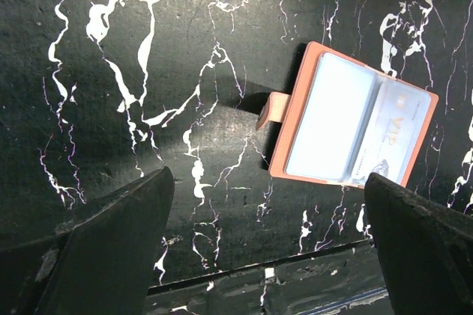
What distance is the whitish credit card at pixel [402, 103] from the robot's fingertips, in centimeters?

18.3 centimetres.

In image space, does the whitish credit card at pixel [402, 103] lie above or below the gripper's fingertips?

Above.

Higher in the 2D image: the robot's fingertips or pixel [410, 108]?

Pixel [410, 108].

